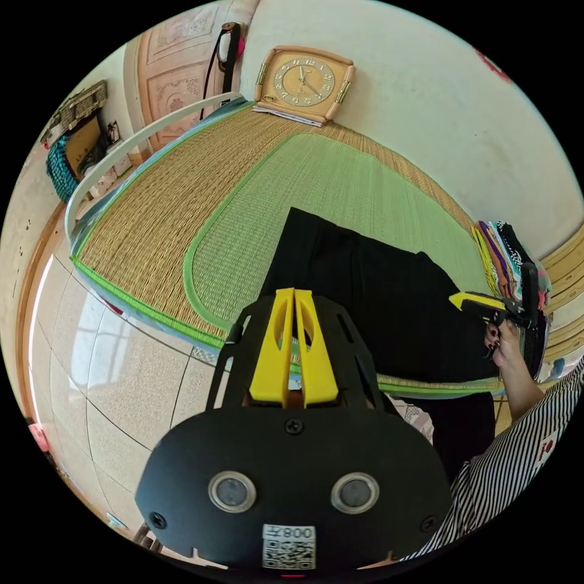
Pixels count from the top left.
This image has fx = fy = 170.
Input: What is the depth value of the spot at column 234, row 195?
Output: About 15.4 in.
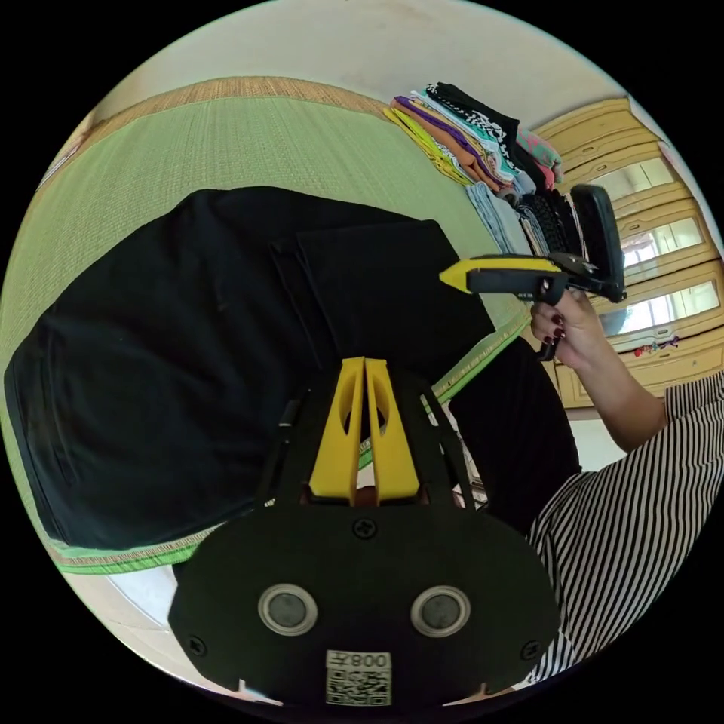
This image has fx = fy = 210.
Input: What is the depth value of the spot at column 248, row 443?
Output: About 7.2 in.
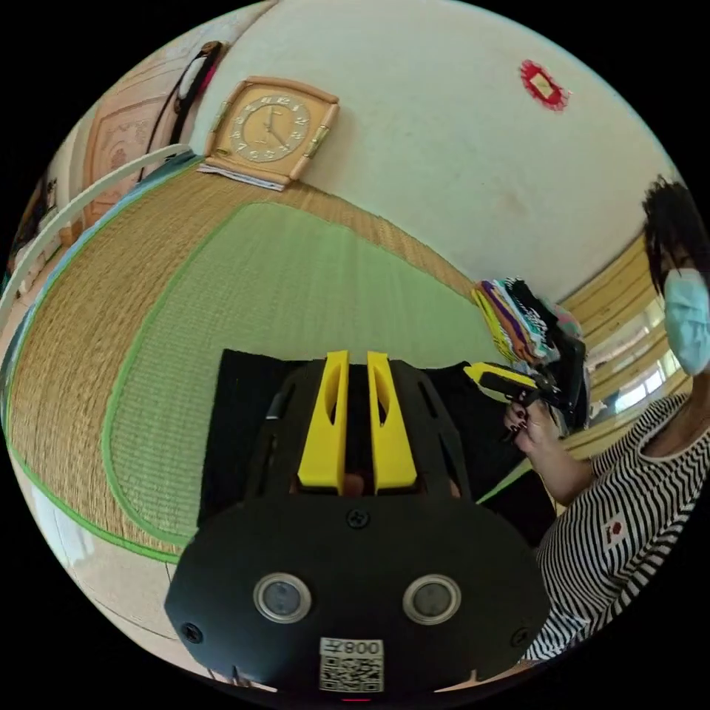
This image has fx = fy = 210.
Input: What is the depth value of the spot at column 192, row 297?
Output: About 12.2 in.
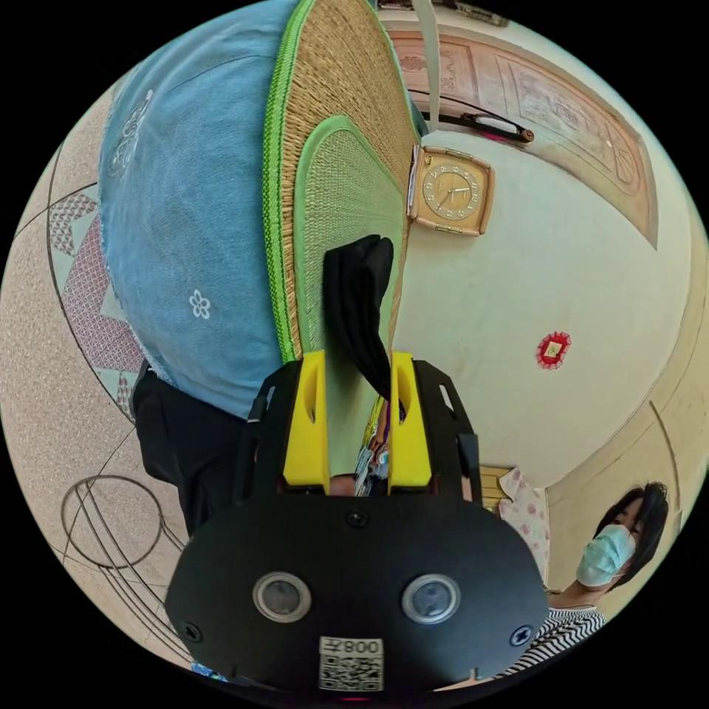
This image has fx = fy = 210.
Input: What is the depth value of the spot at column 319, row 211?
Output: About 8.2 in.
